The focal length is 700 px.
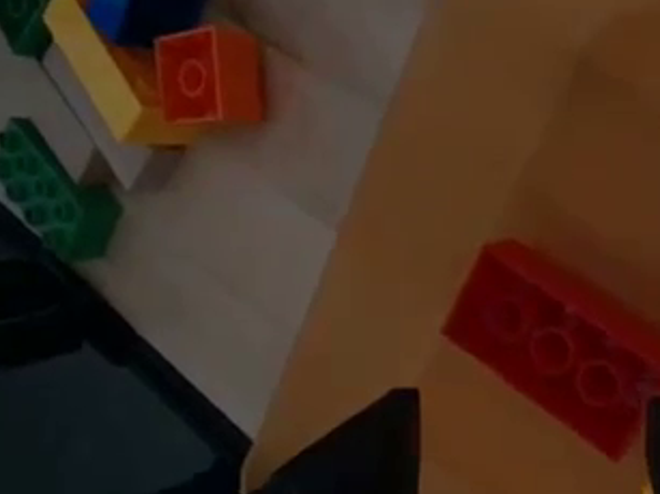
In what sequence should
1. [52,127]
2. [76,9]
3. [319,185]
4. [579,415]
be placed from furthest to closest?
[52,127] > [76,9] > [319,185] > [579,415]

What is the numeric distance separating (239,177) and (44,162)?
0.332 feet

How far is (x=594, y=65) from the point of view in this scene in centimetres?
19.4

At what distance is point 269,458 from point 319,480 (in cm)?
14.0

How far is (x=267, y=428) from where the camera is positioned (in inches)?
8.02

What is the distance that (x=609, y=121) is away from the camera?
0.192 meters

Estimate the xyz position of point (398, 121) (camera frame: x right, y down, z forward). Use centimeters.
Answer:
(1.6, -2.9, 16.5)

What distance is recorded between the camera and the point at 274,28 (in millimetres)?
271

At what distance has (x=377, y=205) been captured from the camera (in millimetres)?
177

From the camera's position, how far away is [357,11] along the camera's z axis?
0.807ft

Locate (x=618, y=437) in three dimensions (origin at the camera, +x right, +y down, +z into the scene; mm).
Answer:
(77, 51, 175)

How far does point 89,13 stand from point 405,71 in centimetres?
17.1

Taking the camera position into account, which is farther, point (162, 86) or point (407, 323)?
point (162, 86)

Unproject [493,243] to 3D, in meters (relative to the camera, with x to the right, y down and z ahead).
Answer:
(0.048, -0.001, 0.200)

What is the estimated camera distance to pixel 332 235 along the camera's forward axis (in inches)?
10.42

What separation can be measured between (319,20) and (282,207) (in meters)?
0.069

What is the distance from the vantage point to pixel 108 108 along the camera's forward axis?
0.945 feet

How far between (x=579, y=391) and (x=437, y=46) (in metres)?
0.098

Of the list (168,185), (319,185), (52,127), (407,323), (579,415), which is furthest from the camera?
(52,127)

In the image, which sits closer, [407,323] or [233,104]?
[407,323]

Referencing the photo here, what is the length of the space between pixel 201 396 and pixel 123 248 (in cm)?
7.7

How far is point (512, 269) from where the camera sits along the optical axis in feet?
0.614

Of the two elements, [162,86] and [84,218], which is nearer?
[162,86]
